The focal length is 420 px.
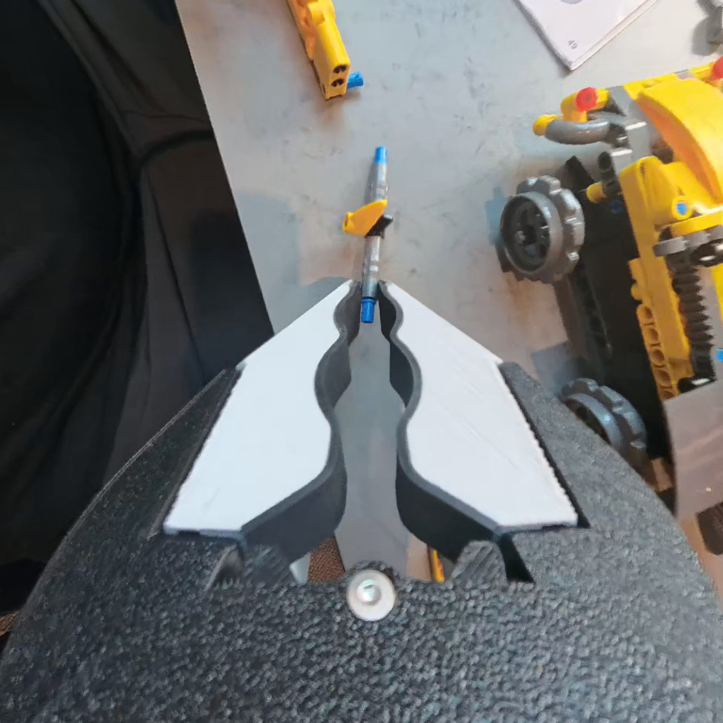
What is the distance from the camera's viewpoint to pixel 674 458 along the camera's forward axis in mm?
122

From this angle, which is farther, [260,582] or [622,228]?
[622,228]

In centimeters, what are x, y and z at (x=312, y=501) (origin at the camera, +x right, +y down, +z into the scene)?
(-0.8, 2.2, 7.1)

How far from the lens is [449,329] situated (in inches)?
4.27

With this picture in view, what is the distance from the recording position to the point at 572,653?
1.92 inches

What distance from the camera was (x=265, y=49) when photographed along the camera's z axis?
0.154m

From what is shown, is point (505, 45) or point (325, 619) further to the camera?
point (505, 45)

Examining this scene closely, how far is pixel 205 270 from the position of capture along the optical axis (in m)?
0.232

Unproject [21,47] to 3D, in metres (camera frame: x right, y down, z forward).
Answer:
(-0.147, -0.137, 0.175)

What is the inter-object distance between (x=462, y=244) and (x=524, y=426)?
110 millimetres

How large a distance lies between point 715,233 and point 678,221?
0.011 m

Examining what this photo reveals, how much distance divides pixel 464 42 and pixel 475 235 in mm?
82

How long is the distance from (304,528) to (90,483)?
216 millimetres

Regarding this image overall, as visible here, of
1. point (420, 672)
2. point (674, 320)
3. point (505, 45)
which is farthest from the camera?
point (505, 45)

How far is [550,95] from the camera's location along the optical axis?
172 mm

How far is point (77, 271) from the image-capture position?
0.615ft

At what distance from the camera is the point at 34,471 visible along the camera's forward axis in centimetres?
22.1

